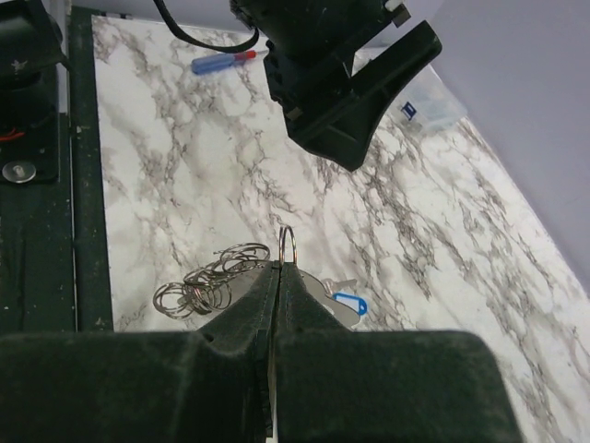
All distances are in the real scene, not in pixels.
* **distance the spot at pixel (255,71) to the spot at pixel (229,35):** 4.0 in
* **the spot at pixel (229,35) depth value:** 25.7 in
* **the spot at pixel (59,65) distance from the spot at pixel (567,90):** 31.3 in
